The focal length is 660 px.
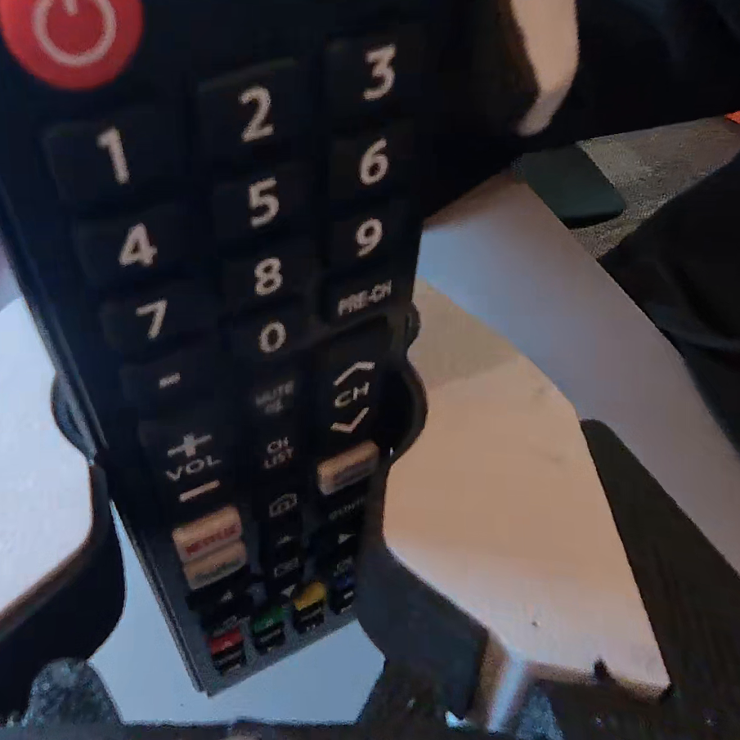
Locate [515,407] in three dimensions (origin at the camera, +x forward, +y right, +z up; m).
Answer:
(0.099, 0.018, -0.005)

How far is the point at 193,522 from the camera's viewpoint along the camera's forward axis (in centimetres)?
8.8

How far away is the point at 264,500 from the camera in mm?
92

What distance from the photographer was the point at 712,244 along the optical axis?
1.149 ft

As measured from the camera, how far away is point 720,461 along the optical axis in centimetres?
31.7

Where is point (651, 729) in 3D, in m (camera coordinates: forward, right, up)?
(0.065, 0.023, -0.031)

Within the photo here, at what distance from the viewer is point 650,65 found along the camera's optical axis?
347 millimetres

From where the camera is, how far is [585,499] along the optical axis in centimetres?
8.6

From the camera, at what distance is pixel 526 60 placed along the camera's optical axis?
5.9cm

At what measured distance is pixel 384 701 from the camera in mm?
62

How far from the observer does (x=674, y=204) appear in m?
0.394
